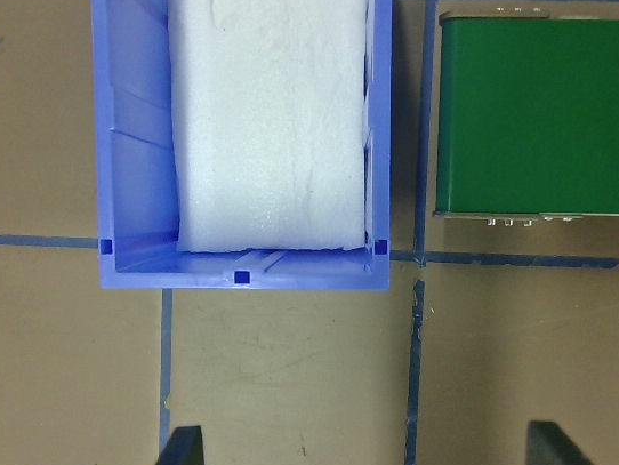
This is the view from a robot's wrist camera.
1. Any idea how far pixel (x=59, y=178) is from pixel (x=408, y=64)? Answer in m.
0.344 m
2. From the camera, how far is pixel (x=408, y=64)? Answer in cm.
48.3 cm
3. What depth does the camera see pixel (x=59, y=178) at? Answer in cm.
51.2 cm
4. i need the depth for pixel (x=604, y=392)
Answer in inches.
19.1 in
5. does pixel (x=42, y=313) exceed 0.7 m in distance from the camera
Nope
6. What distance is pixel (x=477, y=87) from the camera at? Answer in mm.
408 mm
